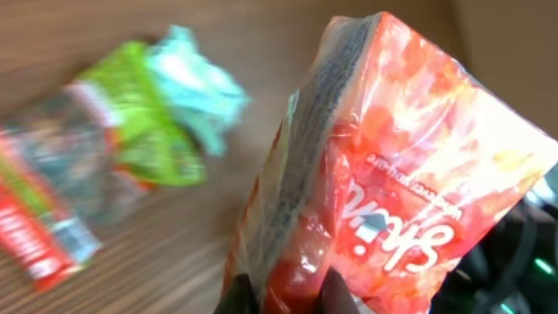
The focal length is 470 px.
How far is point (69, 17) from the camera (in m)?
0.411
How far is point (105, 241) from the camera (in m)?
0.418
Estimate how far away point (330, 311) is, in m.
0.074
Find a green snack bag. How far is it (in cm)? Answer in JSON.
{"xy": [114, 89], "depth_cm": 39.3}
